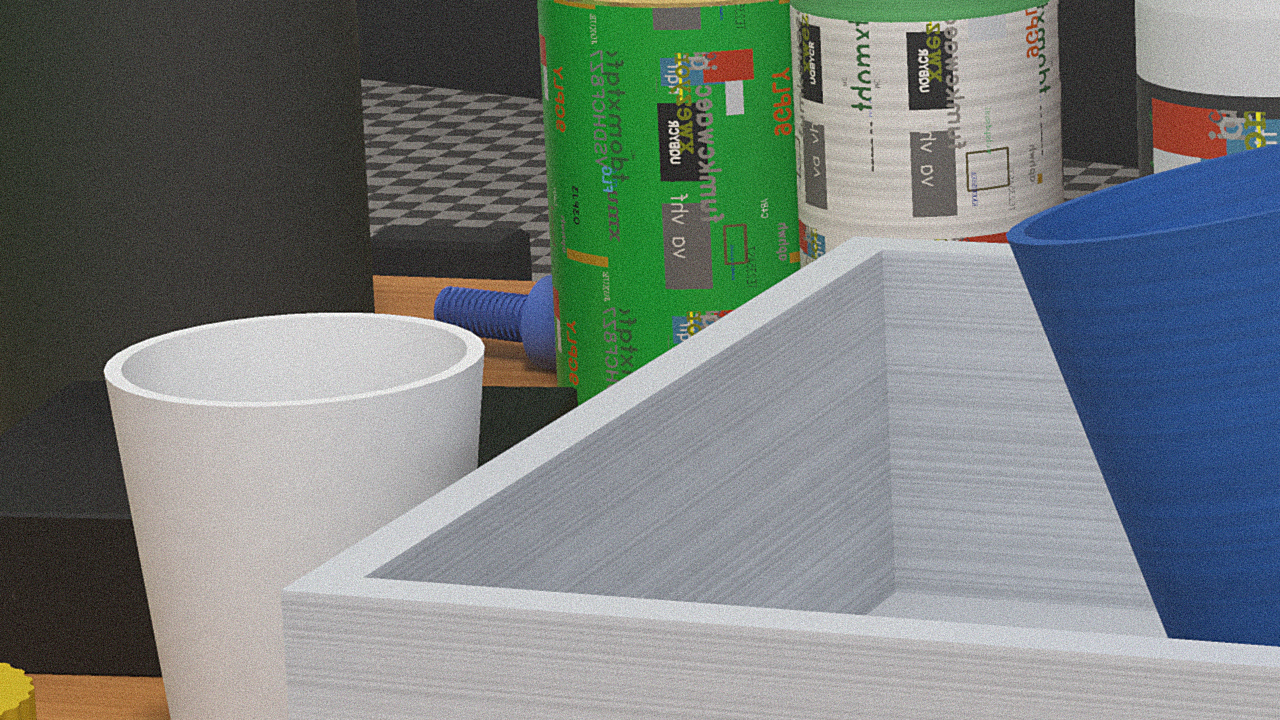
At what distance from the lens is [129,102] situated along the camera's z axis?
1257 mm

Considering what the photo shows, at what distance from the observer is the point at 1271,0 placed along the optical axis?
1145mm

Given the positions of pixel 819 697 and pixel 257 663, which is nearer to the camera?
pixel 819 697

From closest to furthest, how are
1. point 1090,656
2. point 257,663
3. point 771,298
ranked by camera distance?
1. point 1090,656
2. point 257,663
3. point 771,298

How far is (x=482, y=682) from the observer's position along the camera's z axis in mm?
897

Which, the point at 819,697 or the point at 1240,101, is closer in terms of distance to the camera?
the point at 819,697

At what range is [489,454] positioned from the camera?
3.752 feet

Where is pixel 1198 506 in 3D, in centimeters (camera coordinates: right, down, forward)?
(8.8, 2.3, 88.1)

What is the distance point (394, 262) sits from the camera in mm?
3190

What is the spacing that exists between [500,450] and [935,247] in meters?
0.100

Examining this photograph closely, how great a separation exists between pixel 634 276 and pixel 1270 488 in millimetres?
392

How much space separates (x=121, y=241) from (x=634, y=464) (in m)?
0.281

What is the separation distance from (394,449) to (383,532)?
0.037 meters

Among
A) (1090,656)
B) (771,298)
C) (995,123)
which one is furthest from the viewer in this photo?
(995,123)

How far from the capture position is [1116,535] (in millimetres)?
1120

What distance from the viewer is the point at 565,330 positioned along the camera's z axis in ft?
4.174

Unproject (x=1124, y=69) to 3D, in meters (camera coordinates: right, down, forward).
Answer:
(0.398, -0.239, 4.591)

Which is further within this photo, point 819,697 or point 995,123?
point 995,123

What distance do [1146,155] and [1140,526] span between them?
0.946 feet

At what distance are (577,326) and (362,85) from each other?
3.852 meters

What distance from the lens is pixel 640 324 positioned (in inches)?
49.32

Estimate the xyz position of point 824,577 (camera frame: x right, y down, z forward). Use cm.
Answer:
(3.7, 4.3, 110.5)

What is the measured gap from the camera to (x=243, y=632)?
98.1cm
